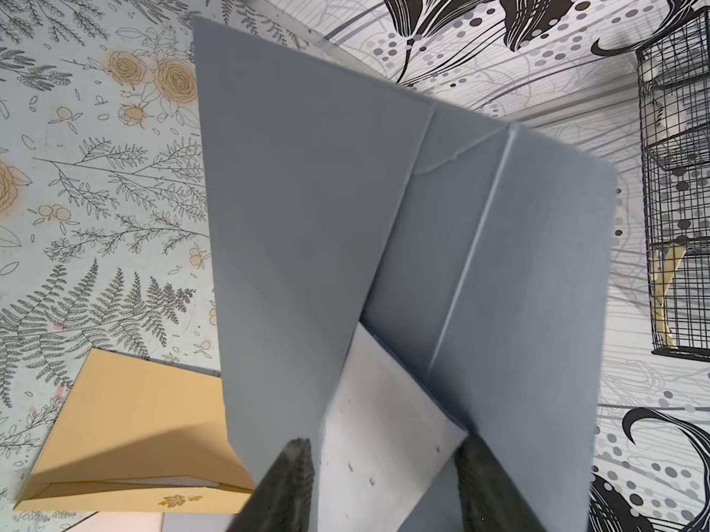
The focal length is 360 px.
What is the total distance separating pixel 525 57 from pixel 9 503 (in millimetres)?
711

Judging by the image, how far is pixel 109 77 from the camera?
324 mm

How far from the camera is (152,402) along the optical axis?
13.61 inches

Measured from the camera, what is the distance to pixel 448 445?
0.257ft

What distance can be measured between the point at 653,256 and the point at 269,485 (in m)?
0.498

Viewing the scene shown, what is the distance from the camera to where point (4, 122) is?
283mm

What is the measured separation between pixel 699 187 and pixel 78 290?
722mm

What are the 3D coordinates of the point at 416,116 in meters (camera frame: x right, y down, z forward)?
(0.013, -0.029, 0.072)

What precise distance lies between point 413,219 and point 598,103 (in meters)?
0.678

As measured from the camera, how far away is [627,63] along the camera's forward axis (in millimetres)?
500

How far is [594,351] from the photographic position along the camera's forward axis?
69 millimetres

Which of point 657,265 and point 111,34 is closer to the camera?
point 111,34

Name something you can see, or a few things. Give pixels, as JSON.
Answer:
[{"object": "white letter paper", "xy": [383, 425]}]

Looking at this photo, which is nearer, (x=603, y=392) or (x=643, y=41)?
(x=643, y=41)

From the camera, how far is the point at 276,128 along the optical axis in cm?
10.4

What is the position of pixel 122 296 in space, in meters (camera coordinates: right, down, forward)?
(-0.201, 0.024, 0.333)

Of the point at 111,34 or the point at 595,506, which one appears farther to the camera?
the point at 595,506

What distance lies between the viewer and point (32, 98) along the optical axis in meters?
0.293
